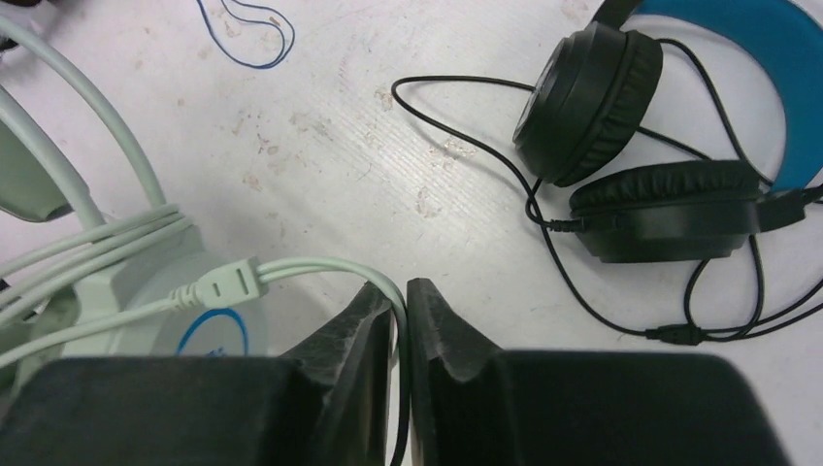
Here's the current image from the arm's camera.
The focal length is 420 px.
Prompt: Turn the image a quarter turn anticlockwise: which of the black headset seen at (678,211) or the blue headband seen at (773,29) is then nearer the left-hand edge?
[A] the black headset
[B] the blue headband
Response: B

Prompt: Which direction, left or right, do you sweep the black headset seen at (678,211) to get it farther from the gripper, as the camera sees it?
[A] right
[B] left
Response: A

